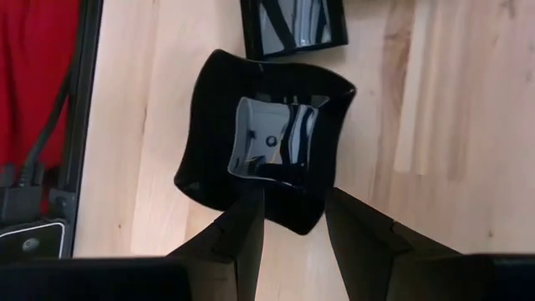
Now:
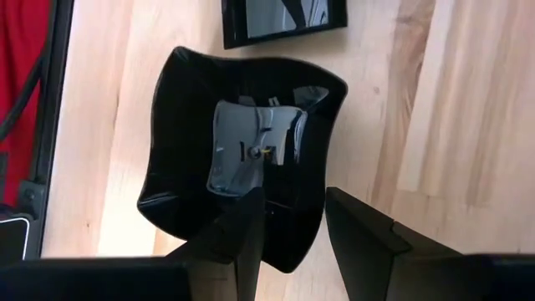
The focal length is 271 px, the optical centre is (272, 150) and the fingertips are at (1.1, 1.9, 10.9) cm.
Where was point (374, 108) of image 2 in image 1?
[371, 106]
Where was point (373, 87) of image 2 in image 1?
[369, 90]
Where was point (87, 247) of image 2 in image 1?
[120, 246]
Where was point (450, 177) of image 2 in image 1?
[435, 159]
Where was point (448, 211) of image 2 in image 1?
[435, 186]
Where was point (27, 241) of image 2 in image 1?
[62, 243]
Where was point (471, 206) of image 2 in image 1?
[452, 182]
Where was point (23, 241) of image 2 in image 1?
[59, 243]
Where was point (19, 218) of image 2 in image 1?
[55, 223]
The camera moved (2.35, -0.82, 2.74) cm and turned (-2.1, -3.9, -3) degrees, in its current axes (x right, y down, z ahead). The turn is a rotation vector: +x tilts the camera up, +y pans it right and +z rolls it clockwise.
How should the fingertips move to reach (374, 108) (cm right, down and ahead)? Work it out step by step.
Match in image 1: (371, 106)
Lens distortion: small
With the camera's turn undone = (371, 106) rotated by (2.1, 3.9, 3) degrees = (396, 100)
Parallax in x = 396 - 374 = 22 px
Pixels from centre = 396 - 272 = 124 px
Depth = (focal length * move right - pixels from centre * move ahead) / parallax = (271 * 2.35 - 124 * 2.74) / 22 = (636.85 - 339.76) / 22 = 297.09 / 22 = 13.5 cm
Right of the camera = (x - centre x) * depth / focal length = (374 - 272) * 13.5 / 271 = 5.1 cm
Down from the camera = (y - centre y) * depth / focal length = (108 - 150) * 13.5 / 271 = -2.1 cm
From the fingertips = (right, down, depth) - fingertips = (5.1, -2.1, 13.5) - (1.1, 1.9, 10.9) = (4.0, -4.0, 2.6) cm
Would the fingertips close on that exact spot? no
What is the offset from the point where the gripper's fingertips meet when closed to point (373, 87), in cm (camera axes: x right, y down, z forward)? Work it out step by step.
Match in image 1: (369, 90)
Lens distortion: small
With the camera's turn undone = (369, 90) rotated by (2.1, 3.9, 3) degrees = (395, 84)
Parallax in x = 395 - 373 = 22 px
Pixels from centre = 395 - 272 = 123 px
Depth = (focal length * move right - pixels from centre * move ahead) / parallax = (271 * 2.35 - 123 * 2.74) / 22 = (636.85 - 337.02) / 22 = 299.83 / 22 = 13.6 cm
Right of the camera = (x - centre x) * depth / focal length = (373 - 272) * 13.6 / 271 = 5.1 cm
Down from the camera = (y - centre y) * depth / focal length = (87 - 150) * 13.6 / 271 = -3.2 cm
From the fingertips = (right, down, depth) - fingertips = (5.1, -3.2, 13.6) - (1.1, 1.9, 10.9) = (4.0, -5.1, 2.7) cm
Would the fingertips close on that exact spot? no
